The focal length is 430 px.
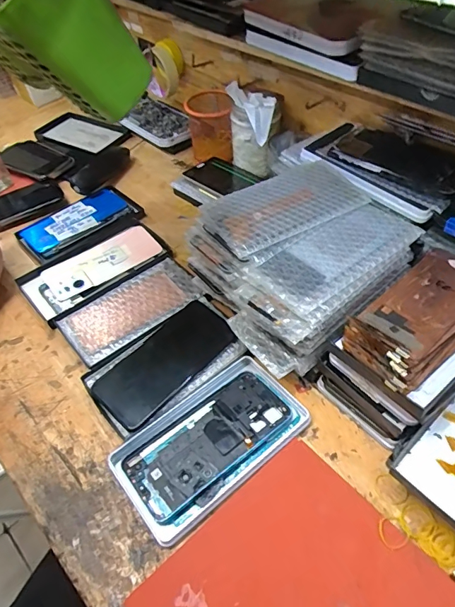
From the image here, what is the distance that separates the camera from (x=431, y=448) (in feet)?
1.24

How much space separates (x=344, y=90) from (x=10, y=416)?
1.853ft

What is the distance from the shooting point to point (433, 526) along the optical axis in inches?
14.54

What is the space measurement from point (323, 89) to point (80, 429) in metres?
0.52

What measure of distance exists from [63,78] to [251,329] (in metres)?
0.29

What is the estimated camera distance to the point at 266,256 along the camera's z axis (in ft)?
1.41

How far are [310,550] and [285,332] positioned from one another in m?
0.18

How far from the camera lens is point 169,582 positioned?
0.35 meters

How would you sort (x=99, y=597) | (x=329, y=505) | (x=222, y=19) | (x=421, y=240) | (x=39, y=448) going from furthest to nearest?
(x=222, y=19), (x=421, y=240), (x=39, y=448), (x=329, y=505), (x=99, y=597)

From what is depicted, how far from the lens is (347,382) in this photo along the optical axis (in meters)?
0.43

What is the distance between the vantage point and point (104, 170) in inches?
29.05

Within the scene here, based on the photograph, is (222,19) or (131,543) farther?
(222,19)

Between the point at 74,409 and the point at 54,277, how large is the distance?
0.20 m

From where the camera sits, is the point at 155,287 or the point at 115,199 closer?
the point at 155,287

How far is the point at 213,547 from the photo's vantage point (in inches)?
14.36

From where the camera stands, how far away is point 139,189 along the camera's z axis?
0.73 metres

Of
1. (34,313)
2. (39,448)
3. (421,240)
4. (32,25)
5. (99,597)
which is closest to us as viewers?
(32,25)

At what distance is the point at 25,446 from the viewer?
1.421 ft

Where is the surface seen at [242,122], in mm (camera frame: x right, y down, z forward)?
(22, -268, 636)

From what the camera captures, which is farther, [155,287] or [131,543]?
[155,287]

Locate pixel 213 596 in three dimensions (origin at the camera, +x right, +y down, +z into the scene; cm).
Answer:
(-1.2, 23.3, 34.2)

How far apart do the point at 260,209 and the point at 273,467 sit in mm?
262

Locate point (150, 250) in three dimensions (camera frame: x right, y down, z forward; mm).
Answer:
(-108, -75, 605)
